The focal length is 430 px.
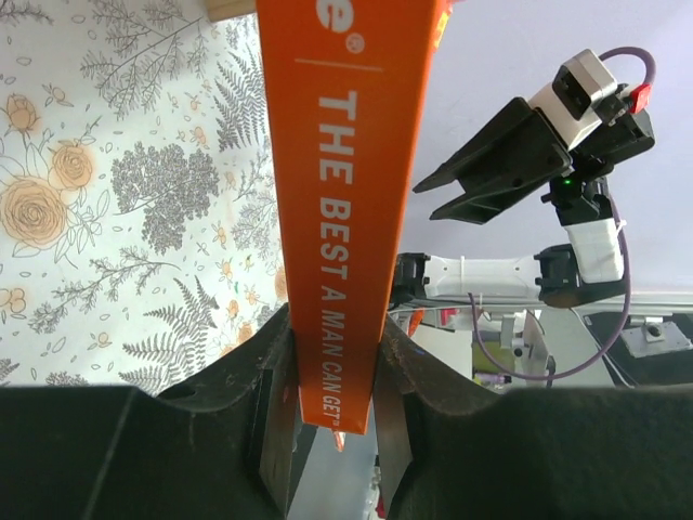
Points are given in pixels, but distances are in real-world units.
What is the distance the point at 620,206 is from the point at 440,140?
1.336ft

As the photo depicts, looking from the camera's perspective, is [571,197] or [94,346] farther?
[571,197]

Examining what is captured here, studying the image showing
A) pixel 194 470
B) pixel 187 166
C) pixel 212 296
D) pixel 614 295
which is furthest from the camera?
pixel 614 295

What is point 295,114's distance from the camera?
68 millimetres

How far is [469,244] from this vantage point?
105.2cm

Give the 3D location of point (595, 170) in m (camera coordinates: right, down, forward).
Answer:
(0.277, -0.100, 0.453)

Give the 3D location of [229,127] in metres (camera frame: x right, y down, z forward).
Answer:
(-0.113, -0.141, 0.438)

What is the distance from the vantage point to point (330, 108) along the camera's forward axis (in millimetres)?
66

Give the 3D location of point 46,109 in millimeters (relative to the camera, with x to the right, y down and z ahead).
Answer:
(-176, -93, 252)

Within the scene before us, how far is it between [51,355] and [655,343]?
1.18 meters

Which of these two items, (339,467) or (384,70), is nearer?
(384,70)

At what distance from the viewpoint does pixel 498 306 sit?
106.6 centimetres

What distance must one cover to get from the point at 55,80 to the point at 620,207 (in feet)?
3.29

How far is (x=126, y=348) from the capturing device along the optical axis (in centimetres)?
30.7

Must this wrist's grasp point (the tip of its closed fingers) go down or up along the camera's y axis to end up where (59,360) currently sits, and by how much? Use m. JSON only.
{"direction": "down", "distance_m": 0.041}

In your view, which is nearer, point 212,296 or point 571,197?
point 212,296

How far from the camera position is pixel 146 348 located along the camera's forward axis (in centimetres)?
32.6

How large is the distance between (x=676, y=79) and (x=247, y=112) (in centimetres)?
77.5

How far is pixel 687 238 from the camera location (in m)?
0.90

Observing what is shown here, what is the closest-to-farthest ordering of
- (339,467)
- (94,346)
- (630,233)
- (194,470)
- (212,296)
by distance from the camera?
(194,470) → (94,346) → (212,296) → (339,467) → (630,233)

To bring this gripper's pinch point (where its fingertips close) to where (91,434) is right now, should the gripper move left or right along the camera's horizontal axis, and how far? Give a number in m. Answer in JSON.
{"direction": "left", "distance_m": 0.017}

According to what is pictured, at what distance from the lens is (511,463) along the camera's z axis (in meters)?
0.03

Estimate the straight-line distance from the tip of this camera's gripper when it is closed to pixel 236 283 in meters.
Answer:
0.32

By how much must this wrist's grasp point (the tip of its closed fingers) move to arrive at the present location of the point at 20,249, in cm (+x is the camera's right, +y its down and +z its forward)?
(-17.8, -2.6, 8.8)

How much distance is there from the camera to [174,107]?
1.185ft

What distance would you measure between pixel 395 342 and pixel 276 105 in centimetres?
6.3
